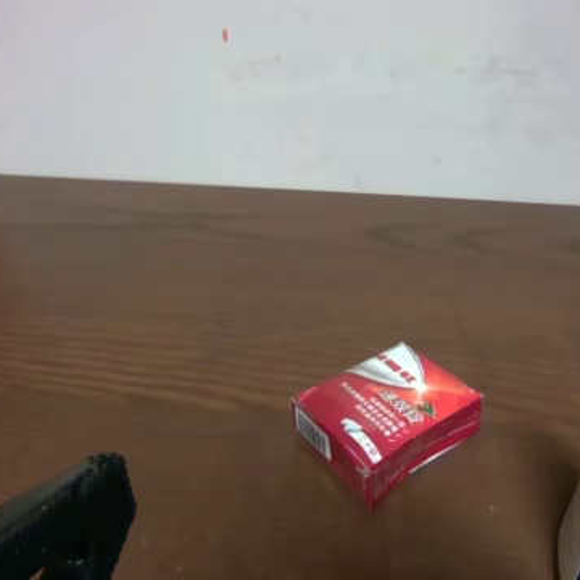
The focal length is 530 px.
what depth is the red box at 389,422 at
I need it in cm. Roughly 27.5 centimeters
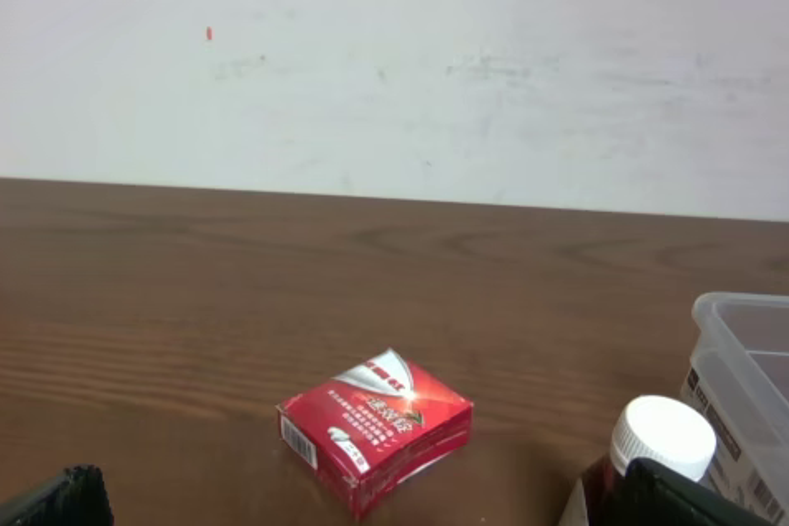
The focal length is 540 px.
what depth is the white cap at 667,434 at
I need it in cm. Roughly 18.2 centimeters
